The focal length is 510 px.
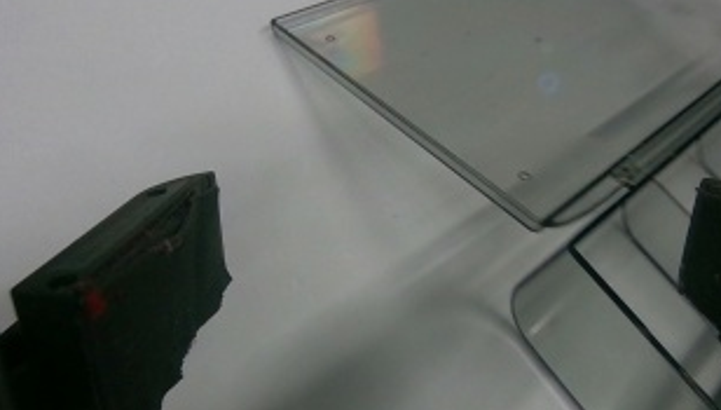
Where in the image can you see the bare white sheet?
(118, 41)

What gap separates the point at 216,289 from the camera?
3.67 inches

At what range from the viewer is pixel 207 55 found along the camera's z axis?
176 millimetres

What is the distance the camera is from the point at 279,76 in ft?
0.584

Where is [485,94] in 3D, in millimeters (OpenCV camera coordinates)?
(49, -43, 193)

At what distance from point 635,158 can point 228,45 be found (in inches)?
5.41

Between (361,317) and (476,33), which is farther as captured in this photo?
(476,33)

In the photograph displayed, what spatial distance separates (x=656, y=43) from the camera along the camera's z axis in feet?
0.755

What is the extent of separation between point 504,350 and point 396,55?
0.114 m

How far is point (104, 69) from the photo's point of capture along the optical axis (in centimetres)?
16.6

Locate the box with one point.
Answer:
[609, 366]

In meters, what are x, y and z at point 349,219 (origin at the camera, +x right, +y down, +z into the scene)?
(-0.003, 0.004, 0.157)

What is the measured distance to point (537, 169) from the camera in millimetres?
180

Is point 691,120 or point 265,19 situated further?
point 265,19

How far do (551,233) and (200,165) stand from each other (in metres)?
0.115

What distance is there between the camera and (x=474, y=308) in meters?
0.151

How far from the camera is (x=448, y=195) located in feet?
0.550

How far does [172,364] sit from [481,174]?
0.403 feet

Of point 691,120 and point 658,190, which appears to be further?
point 658,190
